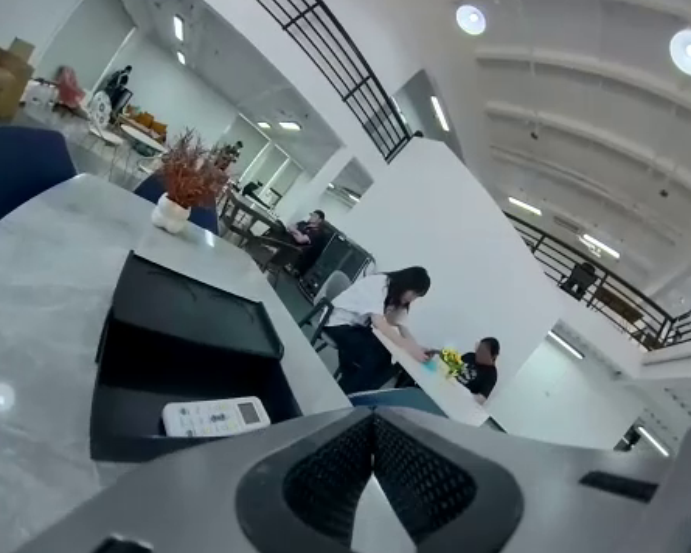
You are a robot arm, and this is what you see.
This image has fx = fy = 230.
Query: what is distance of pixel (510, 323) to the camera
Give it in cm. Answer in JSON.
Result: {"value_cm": 221.0}
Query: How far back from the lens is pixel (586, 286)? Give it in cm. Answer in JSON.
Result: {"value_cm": 283.9}
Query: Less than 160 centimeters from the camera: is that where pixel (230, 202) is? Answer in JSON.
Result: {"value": false}
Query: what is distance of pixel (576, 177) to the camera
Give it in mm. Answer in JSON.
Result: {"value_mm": 3630}
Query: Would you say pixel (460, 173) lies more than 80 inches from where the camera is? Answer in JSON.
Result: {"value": true}
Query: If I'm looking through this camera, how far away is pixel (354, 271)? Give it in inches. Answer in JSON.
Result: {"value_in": 130.6}
